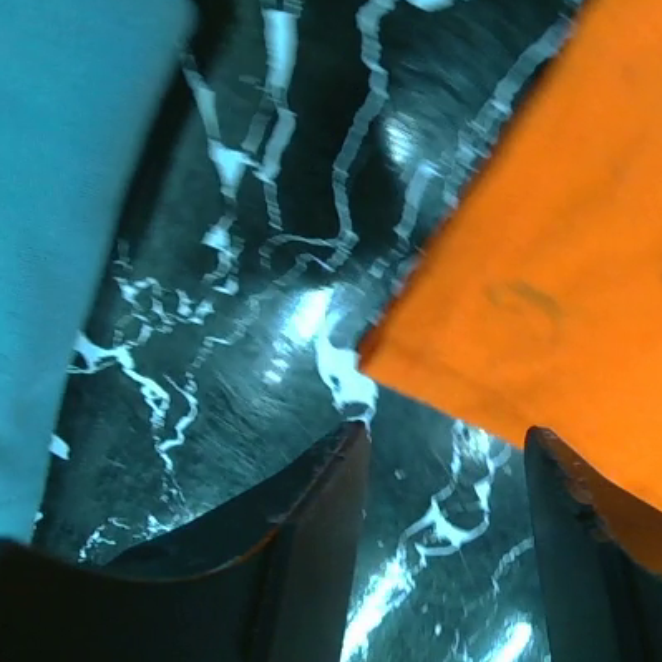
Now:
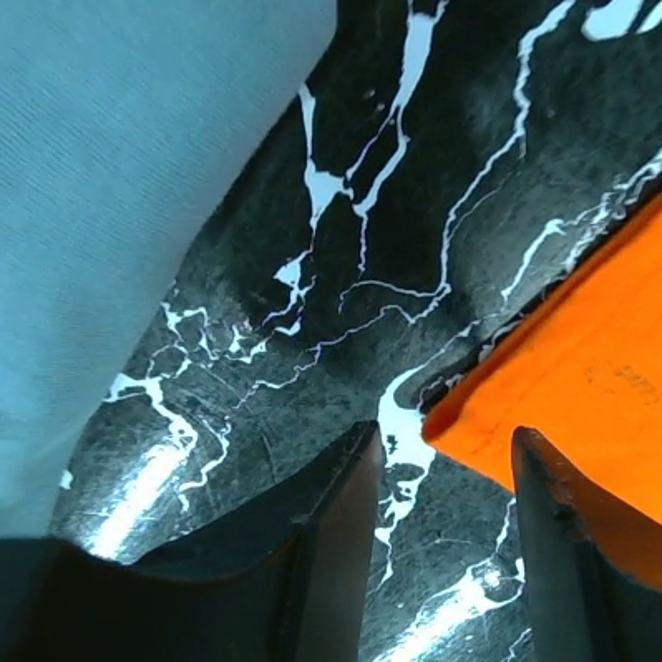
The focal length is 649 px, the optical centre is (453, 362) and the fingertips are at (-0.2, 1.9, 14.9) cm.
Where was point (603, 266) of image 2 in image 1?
[481, 197]
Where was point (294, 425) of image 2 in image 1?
[249, 377]
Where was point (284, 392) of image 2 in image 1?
[236, 347]
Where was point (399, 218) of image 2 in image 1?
[298, 180]
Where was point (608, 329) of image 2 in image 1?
[498, 252]
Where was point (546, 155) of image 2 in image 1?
[406, 109]
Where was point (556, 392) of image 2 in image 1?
[468, 316]
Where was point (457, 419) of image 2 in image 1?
[386, 350]
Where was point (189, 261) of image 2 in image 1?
[132, 240]
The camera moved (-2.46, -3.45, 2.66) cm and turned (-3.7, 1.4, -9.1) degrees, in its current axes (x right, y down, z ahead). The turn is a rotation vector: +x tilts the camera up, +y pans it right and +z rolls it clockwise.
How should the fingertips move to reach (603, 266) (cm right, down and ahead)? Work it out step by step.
Same point in image 1: (481, 197)
Lens distortion: small
Without the rotation = (481, 197) rotated by (3.7, -1.4, 9.1) degrees = (495, 157)
Parallax in y = 157 − 266 = -109 px
Pixels from centre = 157 − 362 = -205 px
Depth = (focal length × move down − pixels from centre × move ahead) ÷ parallax = (649 × (-3.45) − (-205) × 2.66) ÷ (-109) = (-2239.05 − (-545.3)) ÷ (-109) = -1693.75 ÷ (-109) = 15.5 cm
Right of the camera = (x − centre x) × depth ÷ focal length = (603 − 453) × 15.5 ÷ 649 = 3.6 cm
Down from the camera = (y − centre y) × depth ÷ focal length = (266 − 362) × 15.5 ÷ 649 = -2.3 cm
Offset = (right, down, depth) − fingertips = (3.6, -2.3, 15.5) − (-0.2, 1.9, 14.9) = (3.8, -4.2, 0.6) cm
Between the fingers? no
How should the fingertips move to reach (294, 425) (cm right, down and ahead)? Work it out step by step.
Same point in image 1: (249, 377)
Lens distortion: small
Without the rotation = (249, 377) rotated by (3.7, -1.4, 9.1) degrees = (235, 301)
Parallax in y = 301 − 425 = -124 px
Pixels from centre = 301 − 362 = -61 px
Depth = (focal length × move down − pixels from centre × move ahead) ÷ parallax = (649 × (-3.45) − (-61) × 2.66) ÷ (-124) = (-2239.05 − (-162.26)) ÷ (-124) = -2076.79 ÷ (-124) = 16.7 cm
Right of the camera = (x − centre x) × depth ÷ focal length = (294 − 453) × 16.7 ÷ 649 = -4.1 cm
Down from the camera = (y − centre y) × depth ÷ focal length = (425 − 362) × 16.7 ÷ 649 = 1.6 cm
Offset = (right, down, depth) − fingertips = (-4.1, 1.6, 16.7) − (-0.2, 1.9, 14.9) = (-3.9, -0.3, 1.8) cm
Between the fingers? maybe
